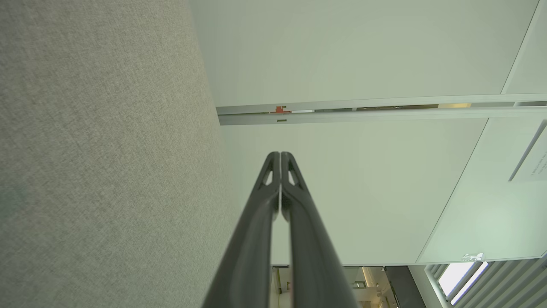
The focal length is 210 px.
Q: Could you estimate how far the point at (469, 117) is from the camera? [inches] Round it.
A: around 27in
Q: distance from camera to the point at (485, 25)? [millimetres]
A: around 550mm
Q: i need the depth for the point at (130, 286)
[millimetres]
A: around 180mm
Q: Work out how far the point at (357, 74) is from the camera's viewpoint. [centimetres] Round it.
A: around 65cm
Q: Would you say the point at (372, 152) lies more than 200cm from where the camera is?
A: nope
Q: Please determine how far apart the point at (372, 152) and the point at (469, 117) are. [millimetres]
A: around 339mm
